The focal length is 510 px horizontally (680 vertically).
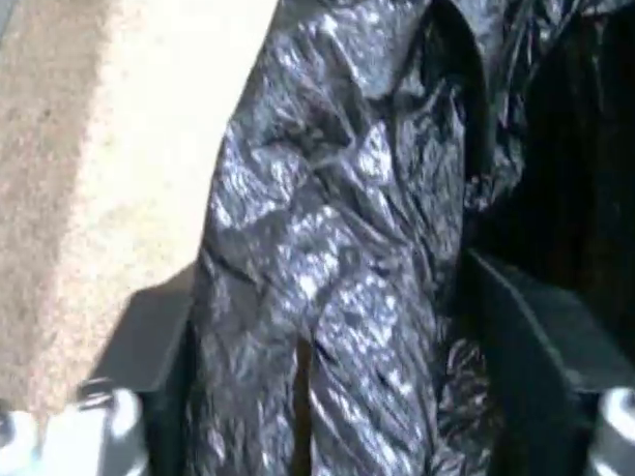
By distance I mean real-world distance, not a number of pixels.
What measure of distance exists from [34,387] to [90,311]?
0.058 m

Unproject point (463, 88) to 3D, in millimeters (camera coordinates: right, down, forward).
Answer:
(38, -29, 136)

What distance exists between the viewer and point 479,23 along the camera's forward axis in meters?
0.139

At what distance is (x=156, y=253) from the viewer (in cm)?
39.3

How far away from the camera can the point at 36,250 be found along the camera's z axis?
39.3cm

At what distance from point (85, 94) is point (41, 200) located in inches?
3.07

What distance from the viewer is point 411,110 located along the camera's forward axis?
0.415ft

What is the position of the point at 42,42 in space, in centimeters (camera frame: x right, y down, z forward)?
(-24.2, -12.9, 44.2)

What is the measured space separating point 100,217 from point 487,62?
34.3 cm

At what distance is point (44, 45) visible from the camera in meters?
0.441

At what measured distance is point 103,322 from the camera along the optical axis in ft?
1.245

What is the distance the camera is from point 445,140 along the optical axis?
0.127 m

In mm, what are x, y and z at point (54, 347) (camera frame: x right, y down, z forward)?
(-201, 62, 374)

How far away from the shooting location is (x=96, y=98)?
429 mm

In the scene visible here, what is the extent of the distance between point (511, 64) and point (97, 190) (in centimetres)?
34.8

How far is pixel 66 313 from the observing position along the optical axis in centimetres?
38.1

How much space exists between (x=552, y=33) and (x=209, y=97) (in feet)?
1.045
